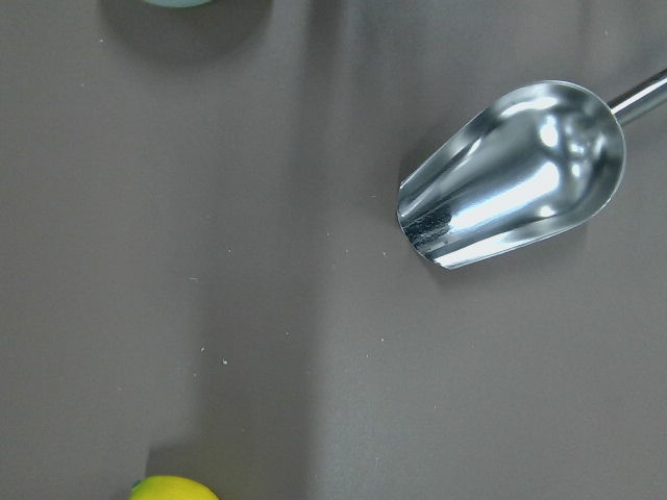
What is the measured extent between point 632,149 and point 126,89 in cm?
37.3

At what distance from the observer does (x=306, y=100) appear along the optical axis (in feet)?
1.169

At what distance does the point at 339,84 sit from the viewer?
13.97 inches

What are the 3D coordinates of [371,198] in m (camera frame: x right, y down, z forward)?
(0.027, -0.037, 0.353)

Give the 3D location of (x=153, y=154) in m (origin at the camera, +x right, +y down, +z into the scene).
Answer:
(-0.136, -0.071, 0.363)

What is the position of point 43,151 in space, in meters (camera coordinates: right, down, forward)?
(-0.223, -0.074, 0.367)

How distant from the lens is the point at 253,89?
0.359 metres

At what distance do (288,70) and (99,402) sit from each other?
287 millimetres

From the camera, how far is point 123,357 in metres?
0.362

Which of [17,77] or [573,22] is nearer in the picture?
[573,22]

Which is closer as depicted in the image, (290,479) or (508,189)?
(508,189)

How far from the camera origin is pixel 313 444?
354mm

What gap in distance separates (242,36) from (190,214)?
5.44 inches

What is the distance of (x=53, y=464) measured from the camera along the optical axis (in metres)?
0.365

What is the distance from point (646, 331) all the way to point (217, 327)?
1.013ft

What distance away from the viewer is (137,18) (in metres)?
0.365

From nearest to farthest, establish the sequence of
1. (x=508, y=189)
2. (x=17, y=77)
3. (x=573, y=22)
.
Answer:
1. (x=508, y=189)
2. (x=573, y=22)
3. (x=17, y=77)

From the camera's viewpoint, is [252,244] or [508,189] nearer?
[508,189]

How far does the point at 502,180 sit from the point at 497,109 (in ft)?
0.152

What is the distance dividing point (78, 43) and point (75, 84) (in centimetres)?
3.2

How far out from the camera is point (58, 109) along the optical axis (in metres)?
0.367

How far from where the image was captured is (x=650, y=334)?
340mm

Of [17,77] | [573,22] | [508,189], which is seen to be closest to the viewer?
[508,189]
